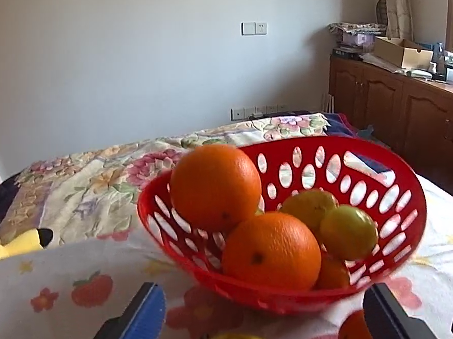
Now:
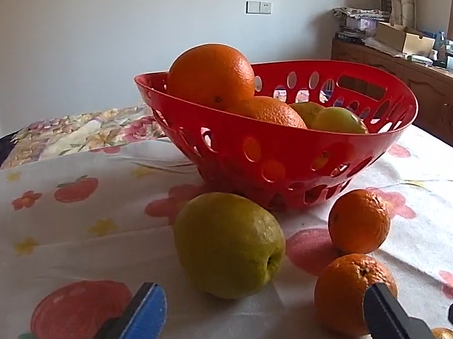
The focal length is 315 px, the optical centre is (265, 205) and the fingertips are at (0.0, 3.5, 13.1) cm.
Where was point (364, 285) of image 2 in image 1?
out of view
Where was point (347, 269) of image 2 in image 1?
out of view
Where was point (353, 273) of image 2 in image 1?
out of view
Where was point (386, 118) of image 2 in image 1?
[394, 208]
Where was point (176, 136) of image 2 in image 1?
[185, 259]
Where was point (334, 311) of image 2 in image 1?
out of view
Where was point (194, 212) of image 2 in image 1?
out of view
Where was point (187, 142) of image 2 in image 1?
[197, 264]
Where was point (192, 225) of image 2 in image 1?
out of view
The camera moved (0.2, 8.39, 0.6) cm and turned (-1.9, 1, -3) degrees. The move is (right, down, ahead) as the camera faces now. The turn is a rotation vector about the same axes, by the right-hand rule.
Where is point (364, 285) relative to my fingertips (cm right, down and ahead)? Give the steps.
In image 1: out of view, so can't triangulate
Depth by eye ≈ 14.6 cm
Right of the camera ≈ 4.9 cm
Down from the camera ≈ 4.0 cm
From the fingertips = (right, down, depth) - fingertips = (4.9, 4.0, 14.6) - (0.0, 3.5, 13.1) = (4.9, 0.5, 1.5) cm
Would closing now pinch that exact spot? maybe
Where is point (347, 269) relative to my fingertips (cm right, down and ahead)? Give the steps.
In image 1: out of view, so can't triangulate
Depth by eye ≈ 15.3 cm
Right of the camera ≈ 4.1 cm
Down from the camera ≈ 3.3 cm
From the fingertips = (right, down, depth) - fingertips = (4.1, 3.3, 15.3) - (0.0, 3.5, 13.1) = (4.1, -0.2, 2.2) cm
Would closing now pinch that exact spot? no
